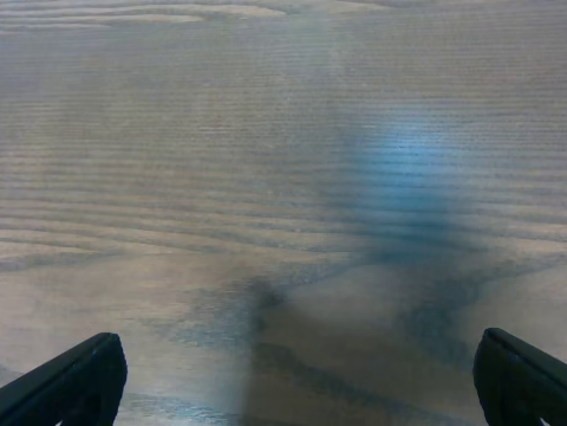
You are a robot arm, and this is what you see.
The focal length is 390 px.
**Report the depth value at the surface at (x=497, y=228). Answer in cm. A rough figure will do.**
19 cm.

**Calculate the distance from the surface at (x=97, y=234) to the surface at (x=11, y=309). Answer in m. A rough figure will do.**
0.06 m.

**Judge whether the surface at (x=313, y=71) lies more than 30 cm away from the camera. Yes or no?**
No.

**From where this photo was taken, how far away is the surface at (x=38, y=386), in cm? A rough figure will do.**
7 cm.

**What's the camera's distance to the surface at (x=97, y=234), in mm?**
213 mm.

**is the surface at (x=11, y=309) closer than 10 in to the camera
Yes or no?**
Yes.

